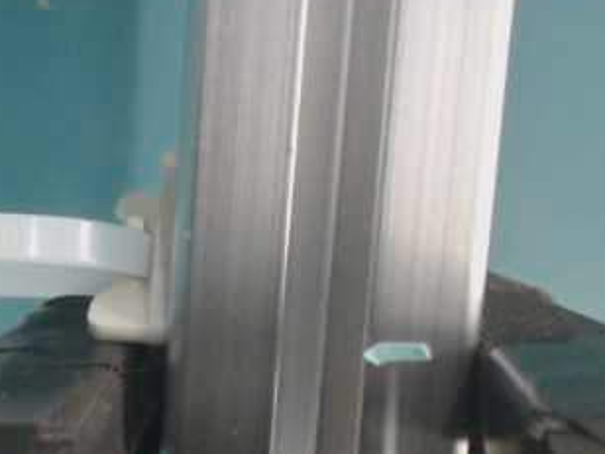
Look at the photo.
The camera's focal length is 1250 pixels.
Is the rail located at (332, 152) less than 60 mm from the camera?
No
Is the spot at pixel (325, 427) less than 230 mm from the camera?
Yes
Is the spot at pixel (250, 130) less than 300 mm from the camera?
Yes
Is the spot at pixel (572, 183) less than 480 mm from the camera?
Yes
